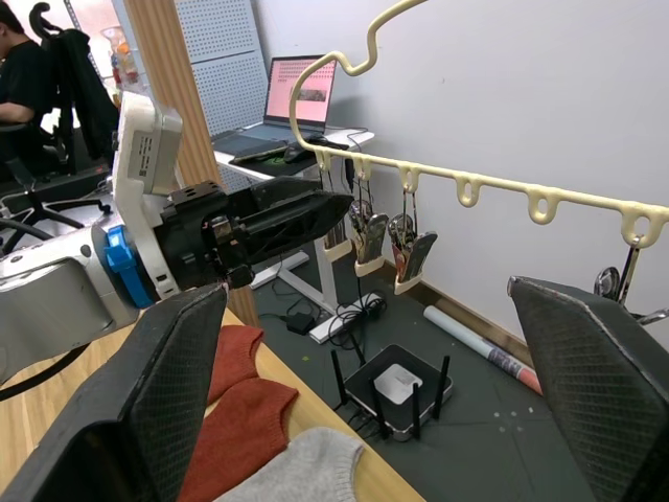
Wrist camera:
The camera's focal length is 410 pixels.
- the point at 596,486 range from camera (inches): 2.8
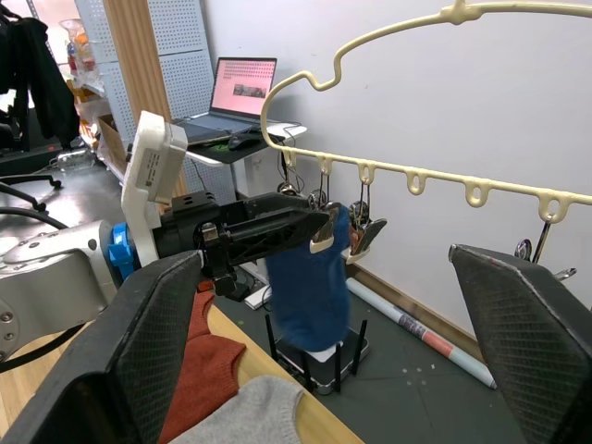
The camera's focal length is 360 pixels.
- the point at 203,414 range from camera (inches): 14.4
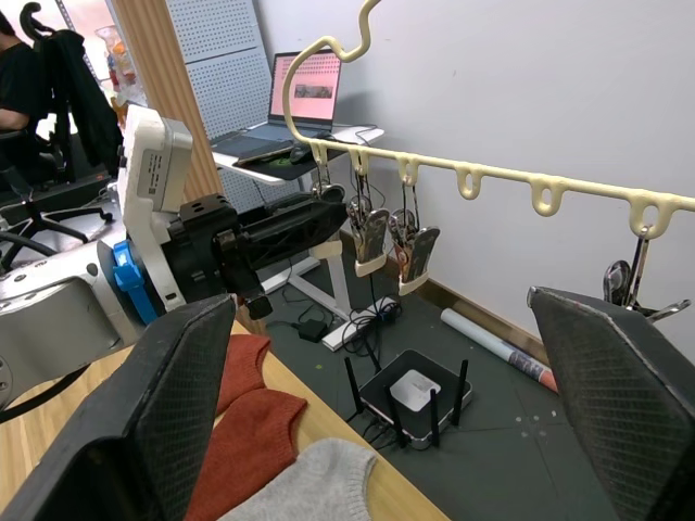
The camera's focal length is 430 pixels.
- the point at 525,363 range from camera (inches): 45.1
